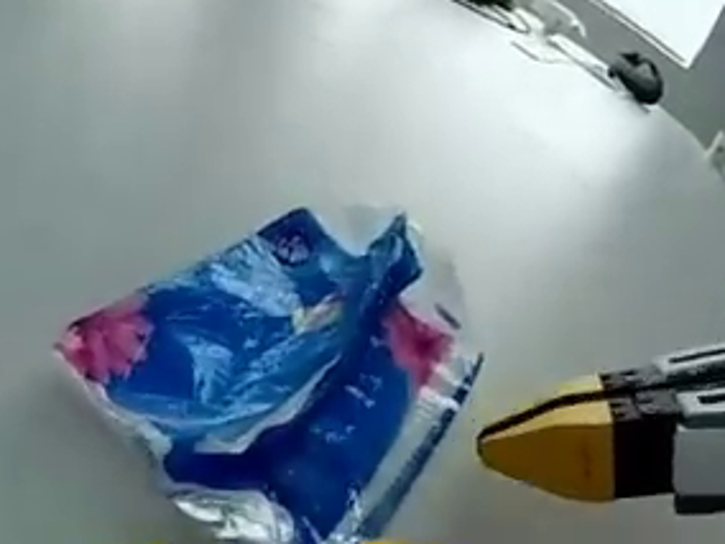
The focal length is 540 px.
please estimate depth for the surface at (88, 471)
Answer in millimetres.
125 millimetres
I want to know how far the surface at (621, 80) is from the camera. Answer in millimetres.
1149 millimetres
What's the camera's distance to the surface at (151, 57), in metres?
0.309 metres
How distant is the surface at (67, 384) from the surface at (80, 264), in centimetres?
5.1 centimetres
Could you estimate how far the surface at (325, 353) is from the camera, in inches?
6.3 inches
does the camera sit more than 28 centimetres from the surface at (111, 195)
nope
